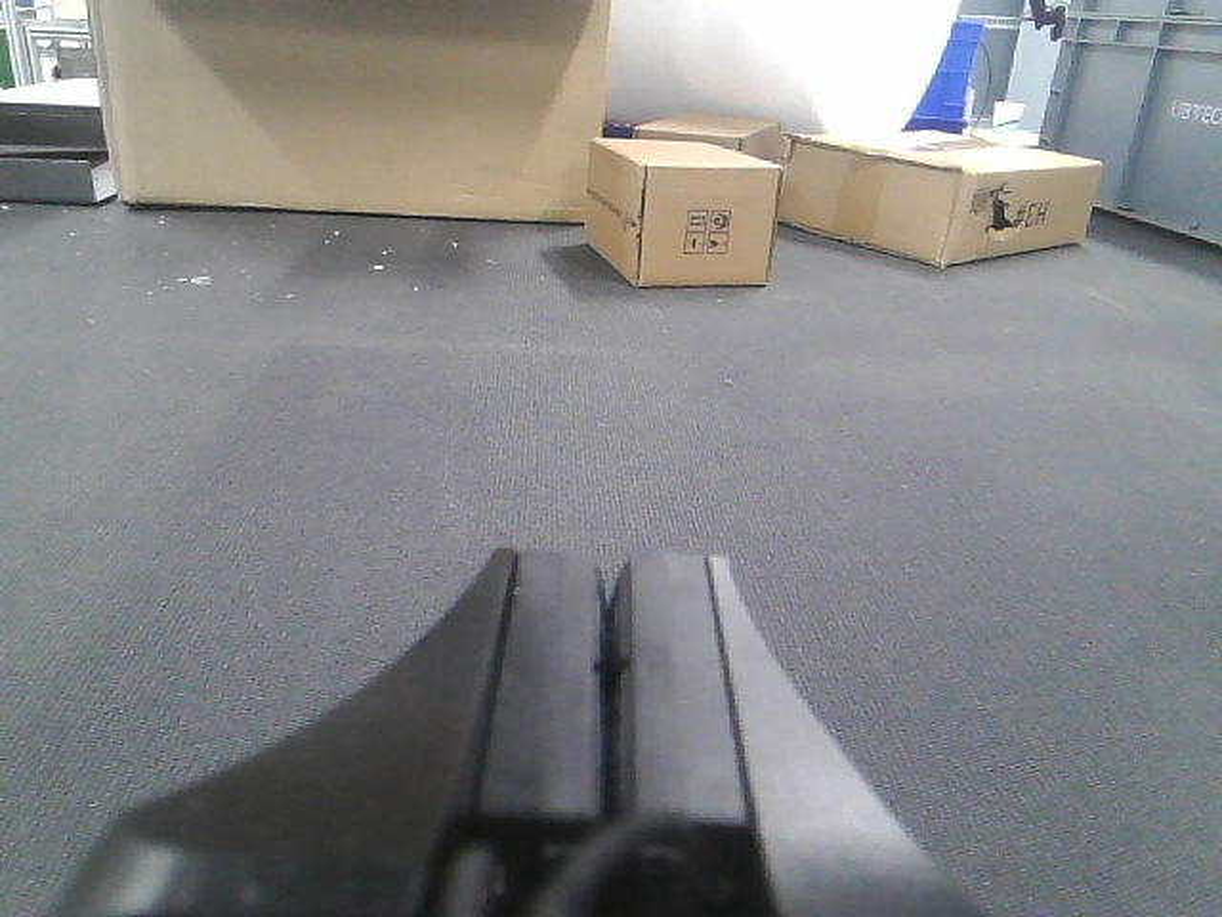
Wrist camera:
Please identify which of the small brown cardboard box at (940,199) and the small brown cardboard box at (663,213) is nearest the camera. The small brown cardboard box at (663,213) is in front.
